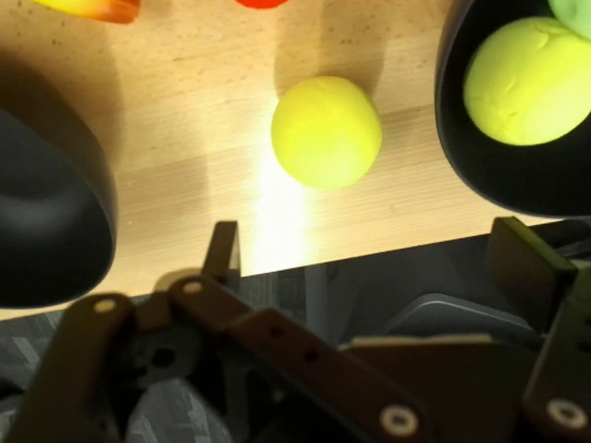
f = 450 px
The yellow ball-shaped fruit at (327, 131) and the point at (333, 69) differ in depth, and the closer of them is the yellow ball-shaped fruit at (327, 131).
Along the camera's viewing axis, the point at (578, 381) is 7.3 cm out.
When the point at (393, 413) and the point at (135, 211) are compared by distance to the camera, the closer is the point at (393, 413).
